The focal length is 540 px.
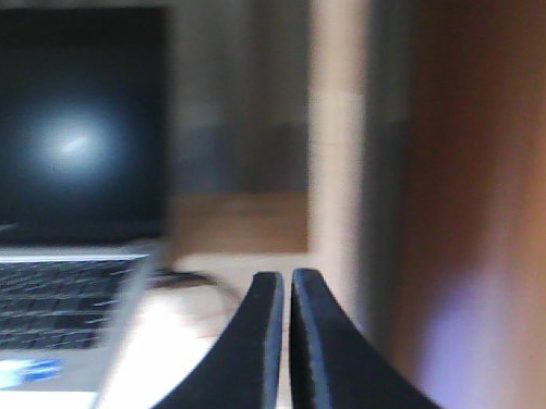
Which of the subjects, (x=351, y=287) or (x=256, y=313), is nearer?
(x=256, y=313)

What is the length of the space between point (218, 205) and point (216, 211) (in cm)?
2.0

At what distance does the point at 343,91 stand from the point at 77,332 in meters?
0.28

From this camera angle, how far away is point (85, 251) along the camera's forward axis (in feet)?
1.77

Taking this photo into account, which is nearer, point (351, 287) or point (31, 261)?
point (351, 287)

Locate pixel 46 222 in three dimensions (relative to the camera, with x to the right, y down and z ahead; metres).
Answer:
(-0.221, 0.017, 0.540)

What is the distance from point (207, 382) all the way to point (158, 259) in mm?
457

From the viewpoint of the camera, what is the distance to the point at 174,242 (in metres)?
0.55

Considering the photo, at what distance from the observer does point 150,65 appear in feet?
1.66

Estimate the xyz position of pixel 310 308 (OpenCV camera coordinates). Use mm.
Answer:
(7, 19, 98)

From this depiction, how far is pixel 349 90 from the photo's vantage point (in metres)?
0.27

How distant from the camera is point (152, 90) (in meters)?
0.51

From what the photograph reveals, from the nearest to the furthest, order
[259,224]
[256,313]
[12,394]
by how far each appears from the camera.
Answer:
[256,313] < [12,394] < [259,224]

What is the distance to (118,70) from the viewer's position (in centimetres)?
50.3

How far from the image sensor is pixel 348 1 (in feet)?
0.86

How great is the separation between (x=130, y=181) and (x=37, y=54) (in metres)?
0.14

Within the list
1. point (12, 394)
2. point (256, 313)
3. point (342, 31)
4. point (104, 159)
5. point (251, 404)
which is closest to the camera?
point (251, 404)

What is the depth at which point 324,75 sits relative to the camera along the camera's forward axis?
0.855 ft

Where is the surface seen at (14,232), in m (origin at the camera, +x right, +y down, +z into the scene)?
(-0.256, 0.027, 0.550)

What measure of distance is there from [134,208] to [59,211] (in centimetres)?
6.8

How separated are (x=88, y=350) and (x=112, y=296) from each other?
7.7 centimetres

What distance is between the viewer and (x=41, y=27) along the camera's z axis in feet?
1.65

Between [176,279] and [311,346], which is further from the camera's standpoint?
[176,279]
